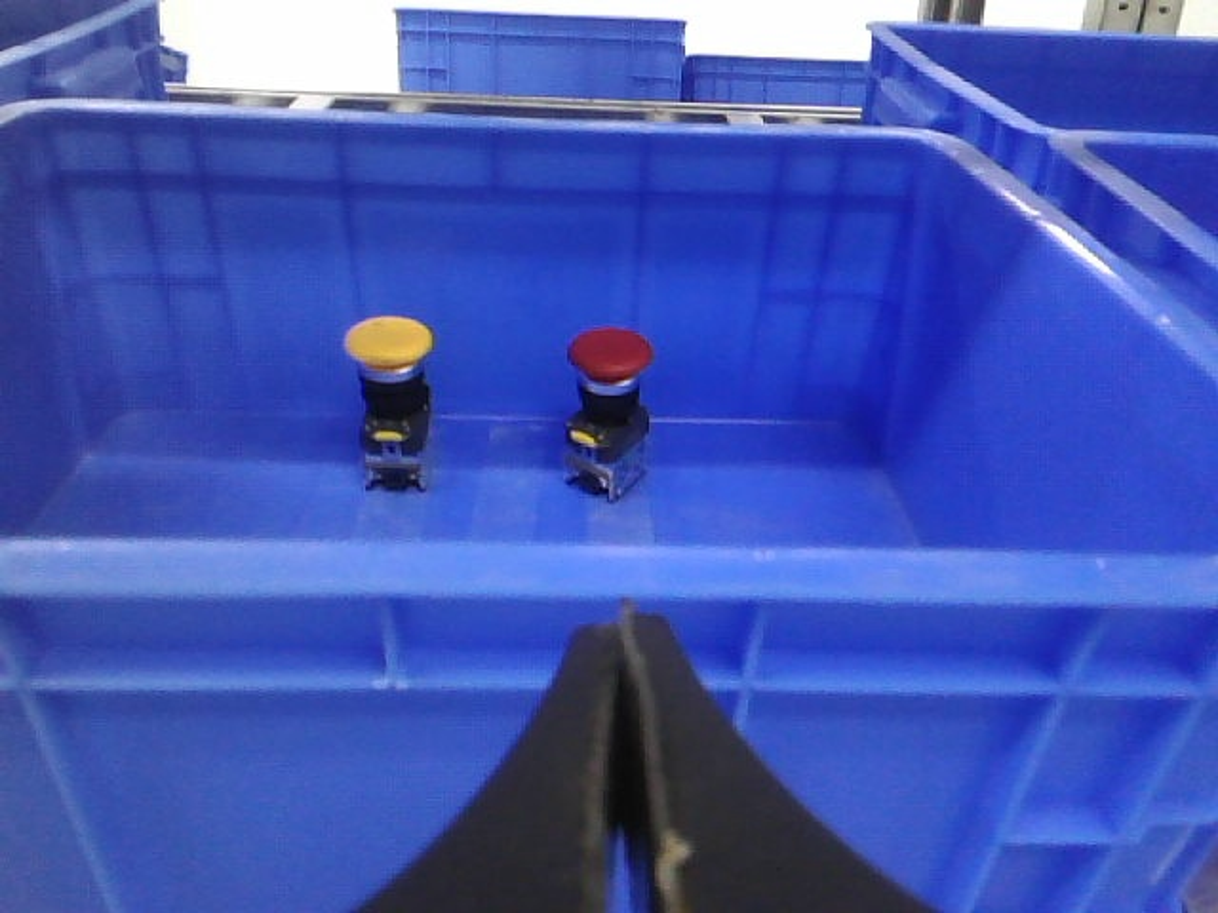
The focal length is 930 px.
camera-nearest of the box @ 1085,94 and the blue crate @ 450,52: the box
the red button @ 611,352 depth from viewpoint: 42.3 centimetres
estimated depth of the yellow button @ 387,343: 41.9 centimetres
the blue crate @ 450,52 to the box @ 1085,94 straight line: 94.9 centimetres
